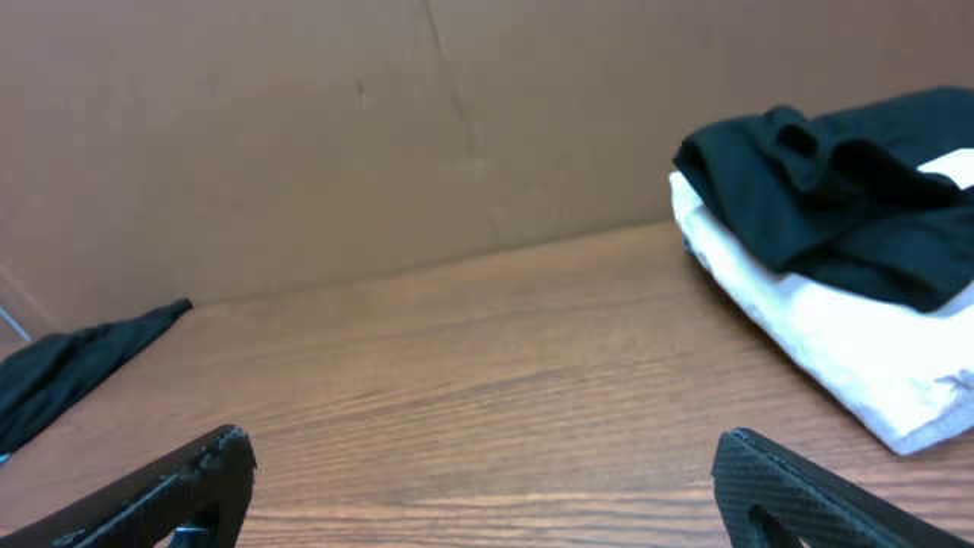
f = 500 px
how far ahead of the gripper tips is the fabric @ 884,352 along its axis
Report lengths in centimeters. Reply in plain English.
=> 15.5 centimeters in the pointing direction.
Is the black cloth @ 813,184 less than 20 centimeters from where the fingers end?
=> no
Would you need to slide right to line up with the fabric @ 884,352?
=> yes
